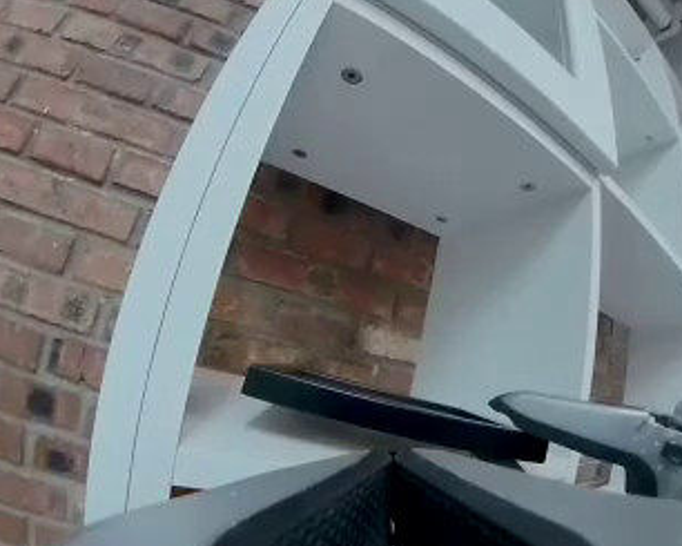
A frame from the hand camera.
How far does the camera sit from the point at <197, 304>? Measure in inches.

4.7 in.

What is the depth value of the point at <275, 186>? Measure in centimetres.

45.2 cm.

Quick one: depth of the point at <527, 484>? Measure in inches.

2.8 in.

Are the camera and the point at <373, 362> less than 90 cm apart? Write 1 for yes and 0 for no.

1

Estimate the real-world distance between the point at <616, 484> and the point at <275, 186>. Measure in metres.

1.062 m.

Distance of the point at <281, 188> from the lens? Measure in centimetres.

45.5 cm.

